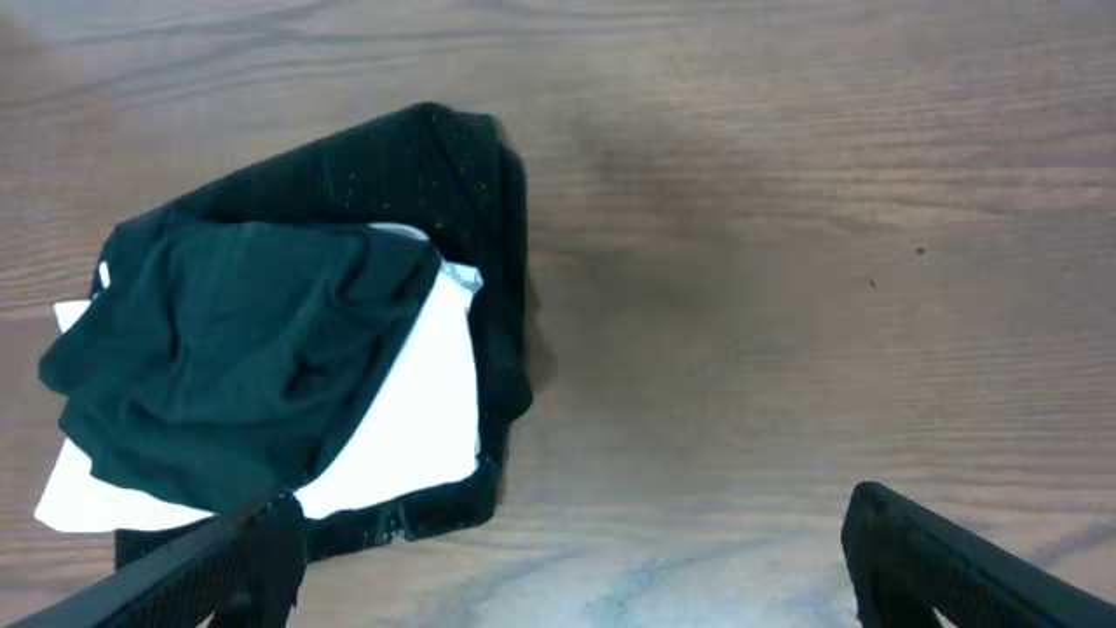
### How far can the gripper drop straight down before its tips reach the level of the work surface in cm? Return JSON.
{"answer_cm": 25.4}

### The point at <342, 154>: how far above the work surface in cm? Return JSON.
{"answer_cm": 6.5}

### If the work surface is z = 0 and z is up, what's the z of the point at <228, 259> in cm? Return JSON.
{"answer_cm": 12.6}

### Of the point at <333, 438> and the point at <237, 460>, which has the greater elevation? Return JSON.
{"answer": "point at <237, 460>"}

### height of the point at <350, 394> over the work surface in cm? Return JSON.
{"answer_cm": 10.9}

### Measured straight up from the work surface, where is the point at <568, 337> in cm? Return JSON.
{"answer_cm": 0.0}

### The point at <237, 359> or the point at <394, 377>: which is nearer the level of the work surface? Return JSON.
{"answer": "point at <394, 377>"}

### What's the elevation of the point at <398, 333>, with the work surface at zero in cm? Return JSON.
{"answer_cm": 10.3}

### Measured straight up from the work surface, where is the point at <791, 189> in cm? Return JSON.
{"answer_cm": 0.0}

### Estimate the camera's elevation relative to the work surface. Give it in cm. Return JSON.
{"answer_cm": 35.4}

